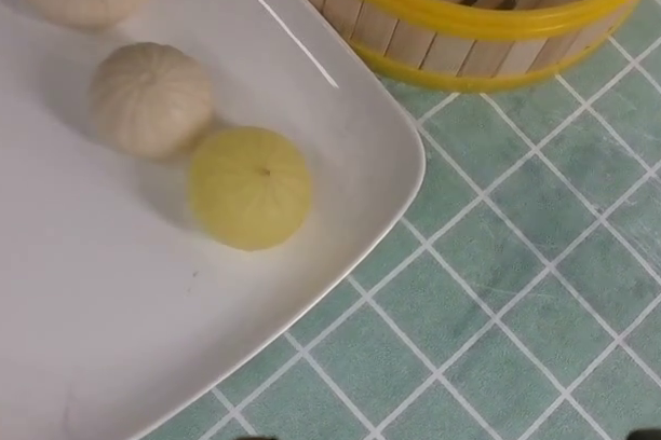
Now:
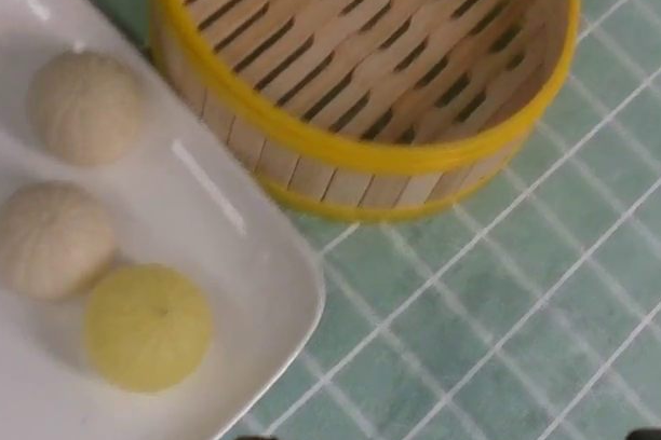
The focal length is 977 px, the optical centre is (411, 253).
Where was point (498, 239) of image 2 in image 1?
[603, 111]
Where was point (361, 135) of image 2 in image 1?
[460, 1]
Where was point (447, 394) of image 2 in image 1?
[551, 262]
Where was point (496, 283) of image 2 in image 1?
[601, 154]
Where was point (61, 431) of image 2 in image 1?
[166, 289]
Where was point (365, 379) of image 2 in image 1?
[467, 245]
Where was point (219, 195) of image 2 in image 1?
[317, 59]
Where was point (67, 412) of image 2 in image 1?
[171, 270]
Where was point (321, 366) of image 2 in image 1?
[422, 231]
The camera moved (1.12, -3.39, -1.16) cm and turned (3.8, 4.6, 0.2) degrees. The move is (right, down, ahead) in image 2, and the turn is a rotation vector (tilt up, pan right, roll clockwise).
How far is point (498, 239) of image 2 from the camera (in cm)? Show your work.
In image 1: (603, 111)
Lens distortion: small
Corrected for the turn = (603, 111) rotated by (-3.8, -4.6, -0.2) degrees = (521, 177)
Shift in y = 177 − 239 = -62 px
Pixels from centre = 177 − 253 = -76 px
Depth = (focal length × move down − pixels from centre × move ahead) ÷ shift = (977 × (-3.39) − (-76) × (-1.16)) ÷ (-62) = (-3312.03 − 88.16) ÷ (-62) = -3400.19 ÷ (-62) = 54.8 cm
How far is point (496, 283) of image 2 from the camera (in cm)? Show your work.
In image 1: (601, 154)
Lens distortion: small
Corrected for the turn = (601, 154) rotated by (-3.8, -4.6, -0.2) degrees = (520, 219)
Shift in y = 219 − 283 = -64 px
Pixels from centre = 219 − 253 = -34 px
Depth = (focal length × move down − pixels from centre × move ahead) ÷ shift = (977 × (-3.39) − (-34) × (-1.16)) ÷ (-64) = (-3312.03 − 39.44) ÷ (-64) = -3351.47 ÷ (-64) = 52.4 cm
